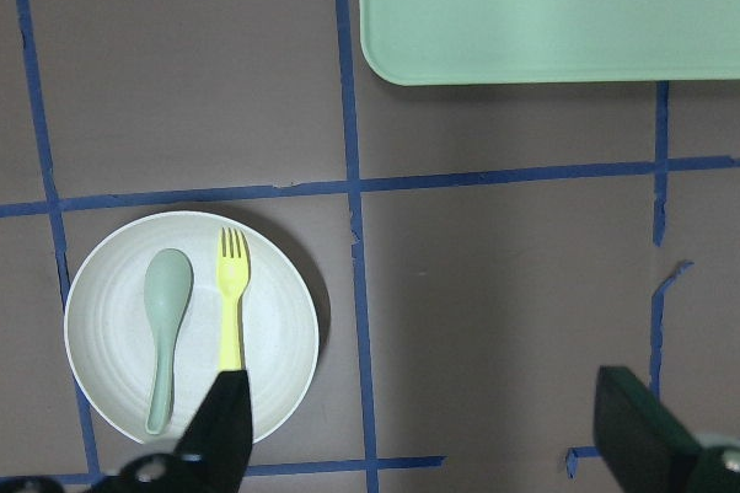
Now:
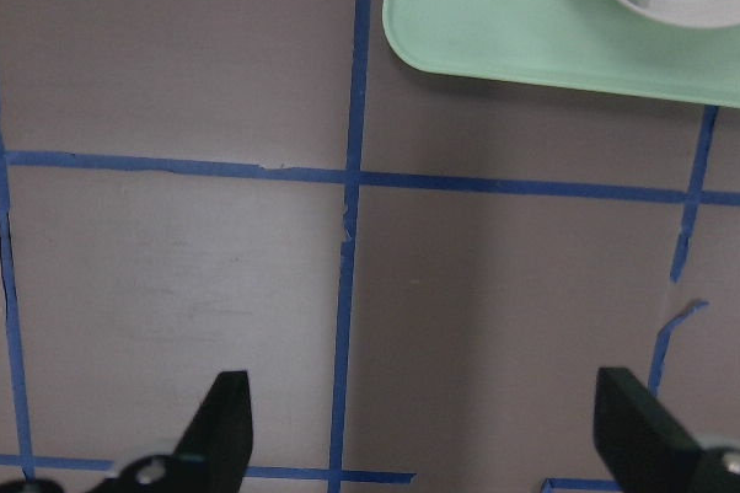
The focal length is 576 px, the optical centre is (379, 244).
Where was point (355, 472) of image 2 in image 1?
[390, 460]
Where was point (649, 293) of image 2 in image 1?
[637, 259]
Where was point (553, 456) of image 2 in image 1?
[573, 425]
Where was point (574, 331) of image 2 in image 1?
[573, 302]
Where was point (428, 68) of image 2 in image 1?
[407, 82]
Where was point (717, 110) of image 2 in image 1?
[668, 85]
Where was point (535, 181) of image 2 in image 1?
[515, 169]
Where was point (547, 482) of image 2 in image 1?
[571, 451]
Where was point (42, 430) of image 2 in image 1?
[105, 447]
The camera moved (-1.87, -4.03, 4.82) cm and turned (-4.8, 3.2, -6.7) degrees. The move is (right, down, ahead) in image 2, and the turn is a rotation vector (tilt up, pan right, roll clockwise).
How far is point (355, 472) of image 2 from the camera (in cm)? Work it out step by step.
Same point in image 1: (390, 460)
Lens distortion: small
Without the rotation = (390, 460) rotated by (4.8, -3.2, 6.7) degrees = (336, 405)
Disparity in y = 405 - 472 = -67 px
Pixels from centre = 405 - 244 = 161 px
Depth = (focal length · move down - pixels from centre · move ahead) / disparity = (576 · (-4.03) - 161 · 4.82) / (-67) = (-2321.28 - 776.02) / (-67) = -3097.3 / (-67) = 46.2 cm
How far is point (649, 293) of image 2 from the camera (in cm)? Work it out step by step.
Same point in image 1: (637, 259)
Lens distortion: small
Without the rotation = (637, 259) rotated by (4.8, -3.2, 6.7) degrees = (599, 238)
Disparity in y = 238 - 293 = -55 px
Pixels from centre = 238 - 244 = -6 px
Depth = (focal length · move down - pixels from centre · move ahead) / disparity = (576 · (-4.03) - (-6) · 4.82) / (-55) = (-2321.28 - (-28.92)) / (-55) = -2292.36 / (-55) = 41.7 cm
